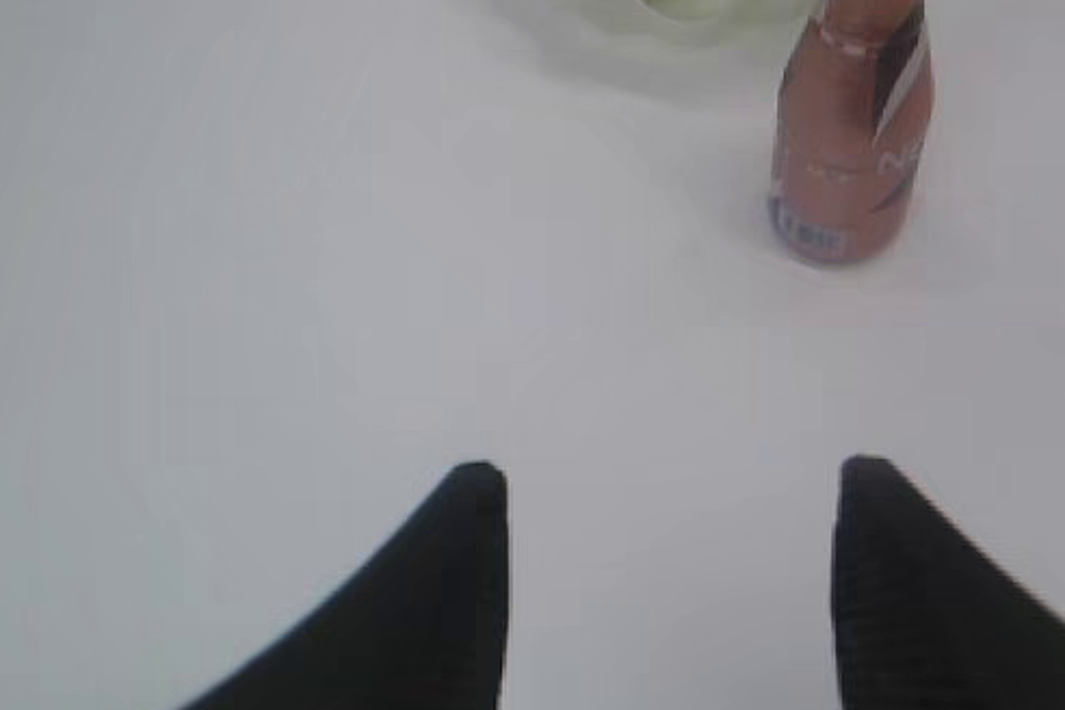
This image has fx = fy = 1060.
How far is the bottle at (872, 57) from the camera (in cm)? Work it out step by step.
Real size ≈ 4.6 cm
Opposite edges: (800, 41), (931, 71)
Size in the image = √((931 − 800)² + (71 − 41)²) = 134 px
Distance from the camera = focal length × real size / size in the image = 1060 × 4.6 / 134 = 36.4 cm
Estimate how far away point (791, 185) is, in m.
0.40
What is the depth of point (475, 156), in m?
0.47
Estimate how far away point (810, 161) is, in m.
0.38
